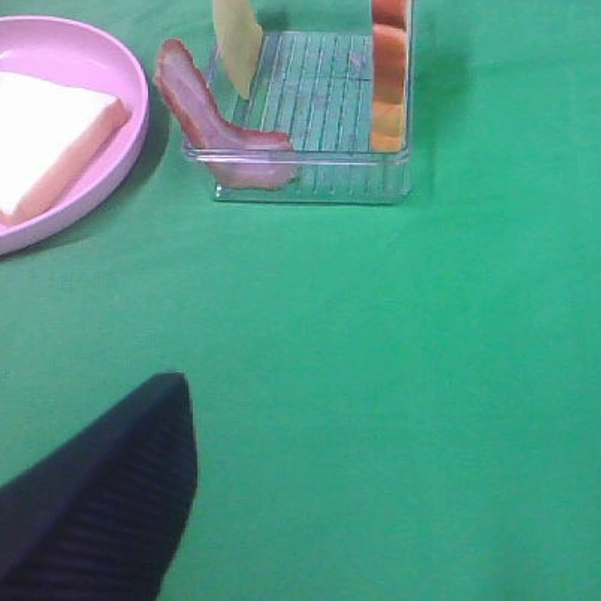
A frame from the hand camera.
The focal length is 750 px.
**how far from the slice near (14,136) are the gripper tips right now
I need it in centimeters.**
About 43.5 centimeters

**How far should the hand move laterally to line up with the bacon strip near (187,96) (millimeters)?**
Left by 121 millimeters

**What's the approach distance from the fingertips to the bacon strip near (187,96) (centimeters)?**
About 33.6 centimeters

